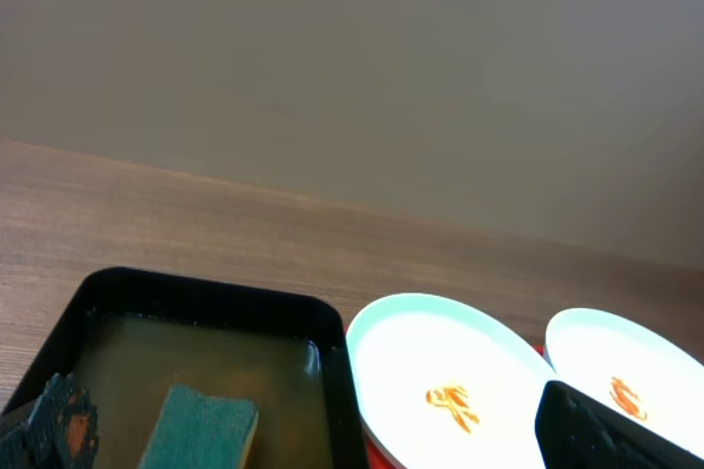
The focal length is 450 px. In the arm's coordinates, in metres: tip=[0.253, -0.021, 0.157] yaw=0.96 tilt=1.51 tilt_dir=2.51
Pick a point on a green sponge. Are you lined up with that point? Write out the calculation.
Green sponge: pixel (191, 465)
Going straight down, the gripper lands: below the picture
Error right in the picture: about -0.028 m
Error up in the picture: about 0.072 m
Picture right, in the arm's axes = (cos(yaw), sin(yaw)) = (cos(0.96), sin(0.96)) = (0.574, 0.819)
Picture up, in the arm's axes = (-sin(yaw), cos(yaw)) = (-0.819, 0.574)
Move = error right * picture right + error up * picture up = -0.028 * (0.574, 0.819) + 0.072 * (-0.819, 0.574) = (-0.075, 0.018) m
New position = tip + move = (0.253, -0.021) + (-0.075, 0.018) = (0.178, -0.003) m
Distance to move = sqrt((-0.075)^2 + 0.018^2) = 0.077 m
Lined up (within 0.02 m)? 0.077 >= 0.02, so no
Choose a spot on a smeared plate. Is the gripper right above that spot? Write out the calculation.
Smeared plate: pixel (426, 343)
Going straight down, the gripper lands: below the picture
Error right in the picture: about 0.134 m
Error up in the picture: about 0.221 m
Picture right, in the arm's axes = (cos(yaw), sin(yaw)) = (cos(0.96), sin(0.96)) = (0.574, 0.819)
Picture up, in the arm's axes = (-sin(yaw), cos(yaw)) = (-0.819, 0.574)
Move = error right * picture right + error up * picture up = 0.134 * (0.574, 0.819) + 0.221 * (-0.819, 0.574) = (-0.104, 0.237) m
New position = tip + move = (0.253, -0.021) + (-0.104, 0.237) = (0.149, 0.216) m
Distance to move = sqrt((-0.104)^2 + 0.237^2) = 0.259 m
Lined up (within 0.02 m)? 0.259 >= 0.02, so no
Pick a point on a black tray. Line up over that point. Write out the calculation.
Black tray: pixel (169, 310)
Going straight down, the gripper lands: below the picture
Error right in the picture: about -0.075 m
Error up in the picture: about 0.204 m
Picture right, in the arm's axes = (cos(yaw), sin(yaw)) = (cos(0.96), sin(0.96)) = (0.574, 0.819)
Picture up, in the arm's axes = (-sin(yaw), cos(yaw)) = (-0.819, 0.574)
Move = error right * picture right + error up * picture up = -0.075 * (0.574, 0.819) + 0.204 * (-0.819, 0.574) = (-0.210, 0.056) m
New position = tip + move = (0.253, -0.021) + (-0.210, 0.056) = (0.043, 0.035) m
Distance to move = sqrt((-0.210)^2 + 0.056^2) = 0.217 m
Already lined up (within 0.02 m)? 0.217 >= 0.02, so no
